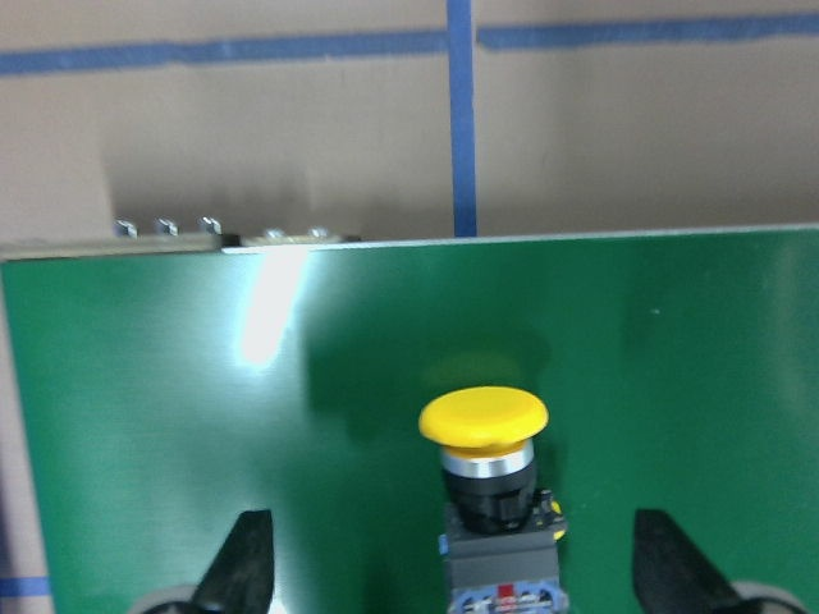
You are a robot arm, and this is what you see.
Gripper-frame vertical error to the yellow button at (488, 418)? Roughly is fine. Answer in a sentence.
In the gripper's frame, the vertical correction needed to align with the yellow button at (488, 418) is 2 cm up.
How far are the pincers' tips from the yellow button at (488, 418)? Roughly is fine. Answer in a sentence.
The Euclidean distance from the gripper fingertips to the yellow button at (488, 418) is 3 cm.
